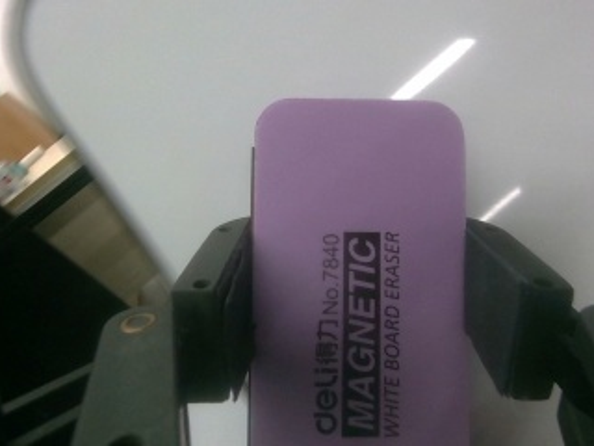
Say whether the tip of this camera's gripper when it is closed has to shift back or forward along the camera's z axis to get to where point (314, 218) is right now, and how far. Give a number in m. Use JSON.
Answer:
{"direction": "back", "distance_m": 0.029}

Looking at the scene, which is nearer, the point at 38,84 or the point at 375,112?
the point at 375,112

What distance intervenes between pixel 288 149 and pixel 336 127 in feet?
0.036

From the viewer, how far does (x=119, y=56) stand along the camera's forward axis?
13.6 centimetres

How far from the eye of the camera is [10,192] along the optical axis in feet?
4.198

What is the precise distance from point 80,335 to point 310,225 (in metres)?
1.273

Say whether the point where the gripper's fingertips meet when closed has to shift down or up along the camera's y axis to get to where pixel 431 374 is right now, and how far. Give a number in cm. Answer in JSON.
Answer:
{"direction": "down", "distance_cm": 2.5}

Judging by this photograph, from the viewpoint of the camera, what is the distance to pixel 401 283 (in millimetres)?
85

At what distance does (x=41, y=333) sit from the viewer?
110.5 centimetres

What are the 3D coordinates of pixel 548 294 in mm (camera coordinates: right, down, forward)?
(41, 12, 64)

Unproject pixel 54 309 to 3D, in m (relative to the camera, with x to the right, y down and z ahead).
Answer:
(-0.642, 0.229, 1.095)

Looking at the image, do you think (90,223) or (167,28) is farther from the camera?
(90,223)

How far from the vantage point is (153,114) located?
13.4 cm

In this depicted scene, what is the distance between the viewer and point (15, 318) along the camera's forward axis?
3.475 feet

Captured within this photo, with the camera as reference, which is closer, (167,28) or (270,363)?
(270,363)

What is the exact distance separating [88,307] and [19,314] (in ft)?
0.507

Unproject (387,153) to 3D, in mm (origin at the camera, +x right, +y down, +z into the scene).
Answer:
(19, -15, 83)

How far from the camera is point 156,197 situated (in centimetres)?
13.1

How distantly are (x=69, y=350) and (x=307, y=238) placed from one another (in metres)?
1.302

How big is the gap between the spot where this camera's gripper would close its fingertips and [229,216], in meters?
0.041

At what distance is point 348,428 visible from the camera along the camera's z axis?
8.5 centimetres

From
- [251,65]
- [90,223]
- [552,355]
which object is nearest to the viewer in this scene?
[552,355]

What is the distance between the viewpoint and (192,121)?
0.132 m

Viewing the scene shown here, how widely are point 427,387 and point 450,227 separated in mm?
35

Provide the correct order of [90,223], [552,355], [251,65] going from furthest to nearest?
[90,223] → [251,65] → [552,355]

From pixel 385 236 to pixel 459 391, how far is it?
0.037 metres

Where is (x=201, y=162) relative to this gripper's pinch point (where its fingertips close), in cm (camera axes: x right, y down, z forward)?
(-4.5, -2.7, 1.8)
